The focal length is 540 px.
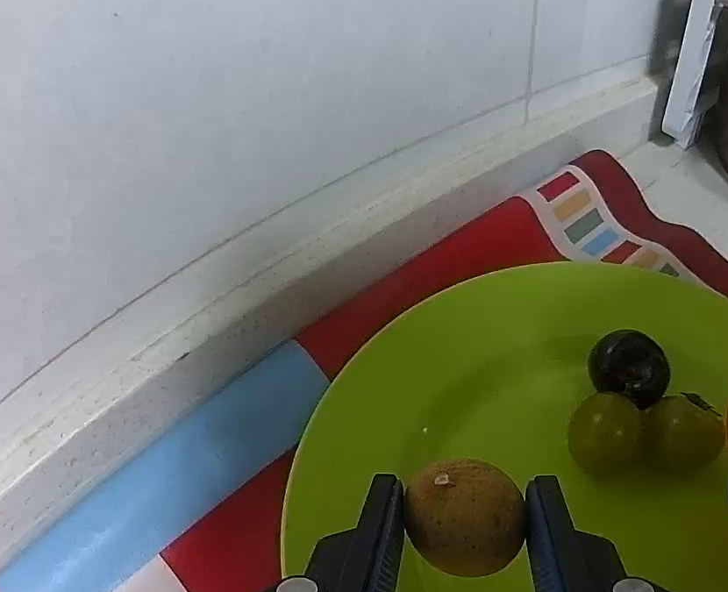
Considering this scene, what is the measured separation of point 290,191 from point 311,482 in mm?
103

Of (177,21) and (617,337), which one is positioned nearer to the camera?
(177,21)

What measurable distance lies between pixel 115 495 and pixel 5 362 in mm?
62

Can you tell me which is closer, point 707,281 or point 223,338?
point 223,338

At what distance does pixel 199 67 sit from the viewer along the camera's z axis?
0.148 m

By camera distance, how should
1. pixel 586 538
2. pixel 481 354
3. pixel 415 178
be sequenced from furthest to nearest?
pixel 415 178 → pixel 481 354 → pixel 586 538

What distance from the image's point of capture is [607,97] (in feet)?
0.926

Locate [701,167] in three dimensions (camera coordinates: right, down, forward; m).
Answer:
(0.222, -0.094, 0.306)

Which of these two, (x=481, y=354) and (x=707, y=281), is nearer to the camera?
(x=481, y=354)

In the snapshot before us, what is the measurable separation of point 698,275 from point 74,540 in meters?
0.300

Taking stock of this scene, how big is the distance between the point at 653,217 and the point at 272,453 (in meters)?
0.229

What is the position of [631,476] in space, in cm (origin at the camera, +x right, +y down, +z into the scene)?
(9.3, 6.3, 16.4)

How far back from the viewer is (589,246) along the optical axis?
0.816 feet

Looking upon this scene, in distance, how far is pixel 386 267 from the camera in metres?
0.225

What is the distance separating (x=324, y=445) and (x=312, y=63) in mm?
128

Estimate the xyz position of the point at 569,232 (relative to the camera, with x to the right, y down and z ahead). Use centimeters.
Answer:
(10.0, -3.3, 25.0)

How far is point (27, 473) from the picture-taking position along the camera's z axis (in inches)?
6.04

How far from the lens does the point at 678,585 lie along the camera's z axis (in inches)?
5.26

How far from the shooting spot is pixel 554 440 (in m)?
0.179

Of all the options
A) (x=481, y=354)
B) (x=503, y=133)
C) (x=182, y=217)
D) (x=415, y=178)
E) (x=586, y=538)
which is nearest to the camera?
(x=586, y=538)

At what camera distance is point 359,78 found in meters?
0.187

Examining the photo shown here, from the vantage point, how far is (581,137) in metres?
0.273

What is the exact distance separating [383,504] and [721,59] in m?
0.347
